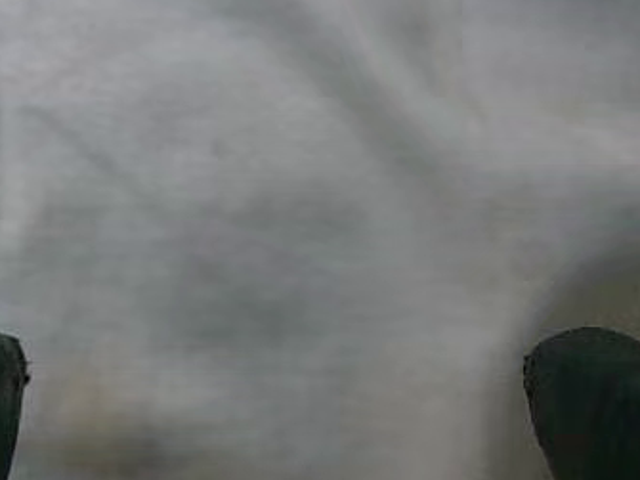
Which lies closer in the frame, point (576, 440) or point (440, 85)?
point (576, 440)

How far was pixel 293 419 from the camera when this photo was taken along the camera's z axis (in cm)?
11.8

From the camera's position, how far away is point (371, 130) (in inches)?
4.60

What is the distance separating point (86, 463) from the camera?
117mm

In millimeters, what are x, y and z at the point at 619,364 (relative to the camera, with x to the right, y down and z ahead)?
(33, 14, 91)

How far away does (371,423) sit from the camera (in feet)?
0.39

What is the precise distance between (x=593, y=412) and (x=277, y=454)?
0.157 feet

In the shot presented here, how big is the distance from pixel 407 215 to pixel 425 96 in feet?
0.06

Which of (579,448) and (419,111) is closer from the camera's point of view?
(579,448)

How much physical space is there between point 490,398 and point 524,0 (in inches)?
2.28

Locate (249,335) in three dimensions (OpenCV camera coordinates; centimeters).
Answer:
(-1.1, 1.4, 11.6)

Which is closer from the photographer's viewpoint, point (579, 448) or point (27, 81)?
point (579, 448)

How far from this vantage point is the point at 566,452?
9.9 centimetres

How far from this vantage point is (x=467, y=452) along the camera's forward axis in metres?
0.12

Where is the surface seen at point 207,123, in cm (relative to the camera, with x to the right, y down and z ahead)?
(-1.7, -1.7, 11.6)

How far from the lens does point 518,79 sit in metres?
0.12

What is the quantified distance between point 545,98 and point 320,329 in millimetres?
47

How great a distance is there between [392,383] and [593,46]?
0.185 ft

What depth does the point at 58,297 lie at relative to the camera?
0.378 ft

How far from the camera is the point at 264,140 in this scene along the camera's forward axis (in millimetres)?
116

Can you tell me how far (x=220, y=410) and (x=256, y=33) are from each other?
5.7 cm
